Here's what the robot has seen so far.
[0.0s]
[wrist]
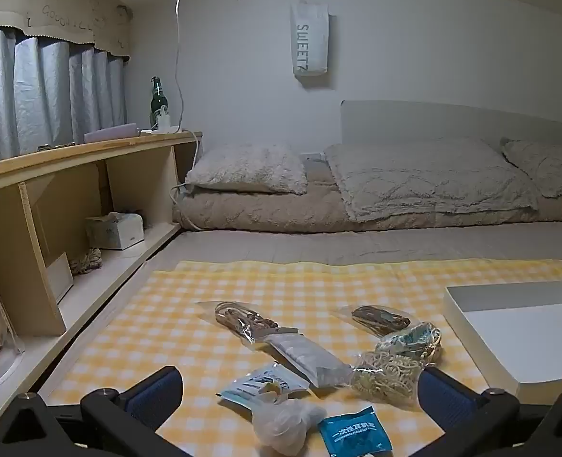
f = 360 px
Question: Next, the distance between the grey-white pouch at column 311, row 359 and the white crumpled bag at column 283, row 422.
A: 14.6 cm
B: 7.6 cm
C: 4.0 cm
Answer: A

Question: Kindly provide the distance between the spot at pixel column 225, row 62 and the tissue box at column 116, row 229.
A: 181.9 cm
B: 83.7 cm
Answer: B

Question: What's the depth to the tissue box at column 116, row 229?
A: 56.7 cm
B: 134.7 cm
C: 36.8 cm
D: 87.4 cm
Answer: D

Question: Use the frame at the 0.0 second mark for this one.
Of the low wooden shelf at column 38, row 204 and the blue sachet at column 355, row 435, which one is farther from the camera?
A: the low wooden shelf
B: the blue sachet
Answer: A

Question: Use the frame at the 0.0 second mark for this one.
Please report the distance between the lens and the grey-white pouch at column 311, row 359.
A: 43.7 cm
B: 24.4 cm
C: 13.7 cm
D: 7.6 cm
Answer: A

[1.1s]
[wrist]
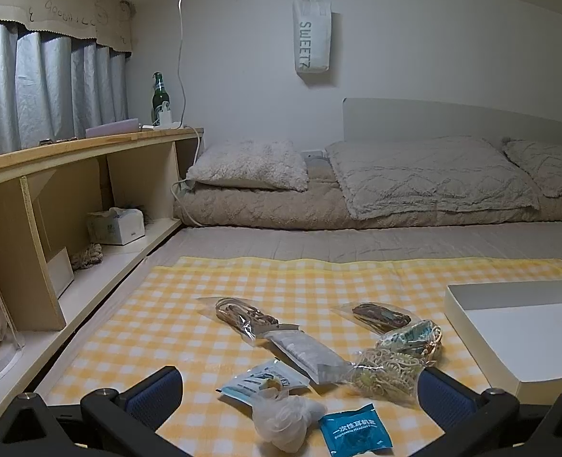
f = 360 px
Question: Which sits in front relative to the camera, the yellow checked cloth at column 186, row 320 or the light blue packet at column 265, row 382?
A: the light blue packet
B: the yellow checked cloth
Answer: A

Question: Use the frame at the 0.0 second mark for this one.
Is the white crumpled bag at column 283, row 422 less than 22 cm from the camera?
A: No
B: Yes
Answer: A

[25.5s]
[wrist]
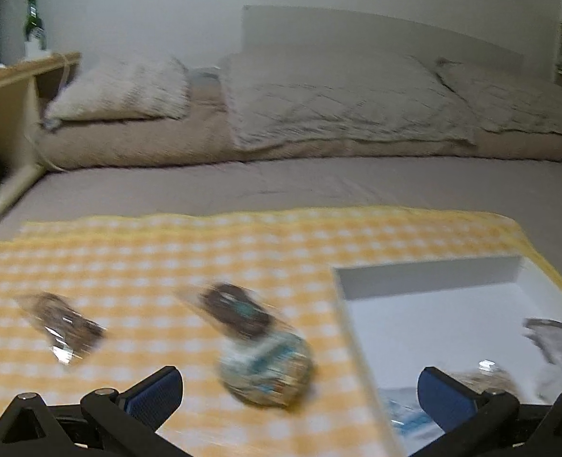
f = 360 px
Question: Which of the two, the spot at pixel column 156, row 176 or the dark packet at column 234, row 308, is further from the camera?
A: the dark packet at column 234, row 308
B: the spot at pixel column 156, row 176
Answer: B

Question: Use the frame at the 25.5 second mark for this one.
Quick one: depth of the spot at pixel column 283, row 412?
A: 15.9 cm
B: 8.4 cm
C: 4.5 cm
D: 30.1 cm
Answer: D

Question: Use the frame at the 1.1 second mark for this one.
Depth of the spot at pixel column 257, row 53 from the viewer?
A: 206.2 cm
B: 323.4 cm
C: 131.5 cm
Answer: C

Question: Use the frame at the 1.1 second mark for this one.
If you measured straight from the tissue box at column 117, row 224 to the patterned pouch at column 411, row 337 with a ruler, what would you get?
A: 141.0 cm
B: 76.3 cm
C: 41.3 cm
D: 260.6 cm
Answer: B

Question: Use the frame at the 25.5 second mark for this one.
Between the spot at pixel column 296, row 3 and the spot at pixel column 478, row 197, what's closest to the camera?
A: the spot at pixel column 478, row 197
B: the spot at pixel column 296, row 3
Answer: A

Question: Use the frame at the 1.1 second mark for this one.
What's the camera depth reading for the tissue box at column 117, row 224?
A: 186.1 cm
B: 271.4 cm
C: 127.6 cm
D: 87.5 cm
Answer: D

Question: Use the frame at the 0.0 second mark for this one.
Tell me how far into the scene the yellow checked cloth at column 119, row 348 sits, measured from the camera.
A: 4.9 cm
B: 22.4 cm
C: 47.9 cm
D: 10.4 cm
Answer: C

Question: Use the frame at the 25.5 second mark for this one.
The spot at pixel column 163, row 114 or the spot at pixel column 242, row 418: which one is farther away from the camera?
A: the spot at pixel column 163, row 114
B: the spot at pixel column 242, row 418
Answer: A

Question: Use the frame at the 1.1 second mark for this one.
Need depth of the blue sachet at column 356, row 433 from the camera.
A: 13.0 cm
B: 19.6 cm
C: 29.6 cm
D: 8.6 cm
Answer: C

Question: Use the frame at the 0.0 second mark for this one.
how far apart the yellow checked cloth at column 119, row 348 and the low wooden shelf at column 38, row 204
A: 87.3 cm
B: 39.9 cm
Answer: B

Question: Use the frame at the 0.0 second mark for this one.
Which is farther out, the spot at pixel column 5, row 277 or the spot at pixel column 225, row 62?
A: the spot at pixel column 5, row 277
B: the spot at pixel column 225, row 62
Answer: B

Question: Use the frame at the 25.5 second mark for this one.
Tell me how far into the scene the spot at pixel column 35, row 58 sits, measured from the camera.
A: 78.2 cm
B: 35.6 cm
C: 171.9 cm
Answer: A

